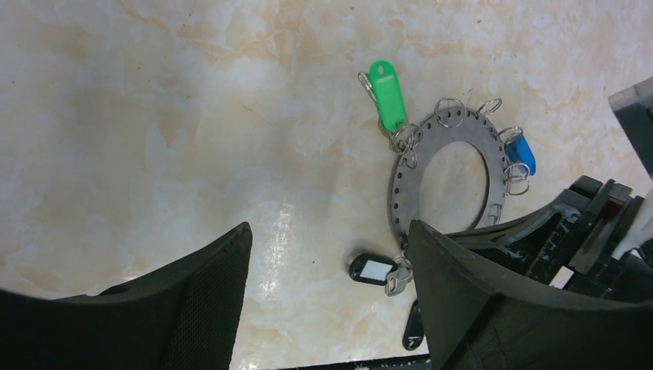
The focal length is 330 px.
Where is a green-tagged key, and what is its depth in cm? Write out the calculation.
Position in the image: (384, 79)
Endpoints: (379, 61), (397, 130)
Size in the image = √((397 - 379)² + (130 - 61)²) = 71 px
Physical size ≈ 4.9 cm
Distance from the camera = focal length · physical size / size in the image = 330 · 4.9 / 71 = 22.8 cm
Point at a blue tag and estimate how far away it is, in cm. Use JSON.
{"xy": [520, 153], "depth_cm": 30.4}
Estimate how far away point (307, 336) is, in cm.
23.4
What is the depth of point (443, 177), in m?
0.27
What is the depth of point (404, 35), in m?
0.23
